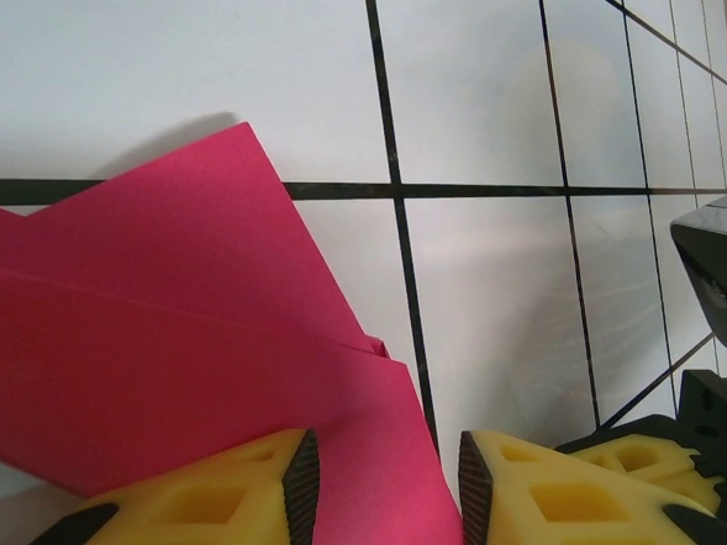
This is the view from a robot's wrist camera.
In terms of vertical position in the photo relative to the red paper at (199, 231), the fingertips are further down.
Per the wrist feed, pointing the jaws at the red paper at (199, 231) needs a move up.
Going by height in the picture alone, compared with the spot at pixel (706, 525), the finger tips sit higher.
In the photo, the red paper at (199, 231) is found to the left of the gripper.
